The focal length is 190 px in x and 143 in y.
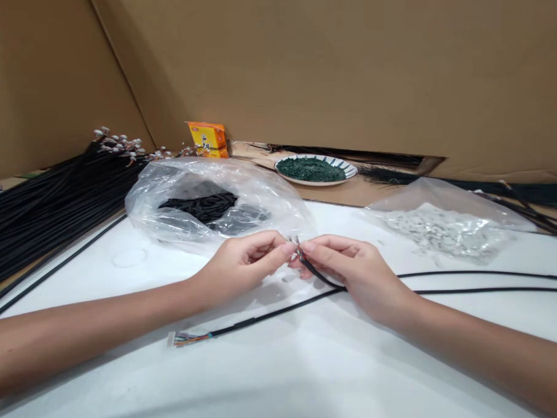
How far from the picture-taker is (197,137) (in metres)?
0.456

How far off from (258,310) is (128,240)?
22.2 cm

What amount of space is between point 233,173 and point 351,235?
0.694 ft

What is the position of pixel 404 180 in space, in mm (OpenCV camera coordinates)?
(275, -84, 447)

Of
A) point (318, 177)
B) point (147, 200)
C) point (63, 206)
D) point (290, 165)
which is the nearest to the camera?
point (147, 200)

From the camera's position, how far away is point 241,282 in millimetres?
154

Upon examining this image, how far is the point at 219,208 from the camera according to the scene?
1.051 feet

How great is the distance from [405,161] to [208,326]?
60.4 cm

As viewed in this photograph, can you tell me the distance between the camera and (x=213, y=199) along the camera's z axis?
1.113ft

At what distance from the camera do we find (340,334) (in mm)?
174

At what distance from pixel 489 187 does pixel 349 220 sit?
337 millimetres

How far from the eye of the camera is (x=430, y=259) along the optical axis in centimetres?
26.3

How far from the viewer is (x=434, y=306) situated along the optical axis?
6.02 inches

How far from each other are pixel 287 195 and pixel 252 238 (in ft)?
0.442

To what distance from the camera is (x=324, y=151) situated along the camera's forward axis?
584 millimetres

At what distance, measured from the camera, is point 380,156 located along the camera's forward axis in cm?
55.8

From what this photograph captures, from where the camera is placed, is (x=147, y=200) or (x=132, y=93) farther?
(x=132, y=93)

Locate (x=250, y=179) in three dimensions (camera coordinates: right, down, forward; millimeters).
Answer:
(-38, -54, 266)

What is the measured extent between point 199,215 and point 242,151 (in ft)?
1.222

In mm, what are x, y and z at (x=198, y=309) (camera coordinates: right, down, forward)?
(-69, 115, 157)

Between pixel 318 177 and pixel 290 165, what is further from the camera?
pixel 290 165

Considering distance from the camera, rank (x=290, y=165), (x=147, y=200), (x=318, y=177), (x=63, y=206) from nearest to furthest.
(x=147, y=200)
(x=63, y=206)
(x=318, y=177)
(x=290, y=165)
